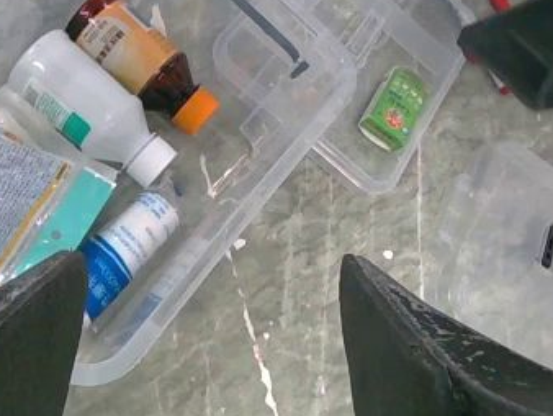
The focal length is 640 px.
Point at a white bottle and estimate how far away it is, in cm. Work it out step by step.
Pixel: (54, 76)
Edges: (26, 51), (161, 170)
Size in the image = sqrt((161 - 26)**2 + (170 - 51)**2) = 180 px
True size ~ 10.0 cm
Distance = focal length * true size / size in the image = 640 * 10.0 / 180 = 35.6 cm
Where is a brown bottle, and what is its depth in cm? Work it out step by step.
Pixel: (138, 56)
Edges: (83, 4), (206, 119)
Size in the image = sqrt((206 - 83)**2 + (119 - 4)**2) = 168 px
True size ~ 9.9 cm
Distance = focal length * true size / size in the image = 640 * 9.9 / 168 = 37.7 cm
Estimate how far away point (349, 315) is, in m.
0.137
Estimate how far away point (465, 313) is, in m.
0.460
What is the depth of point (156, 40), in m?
0.385
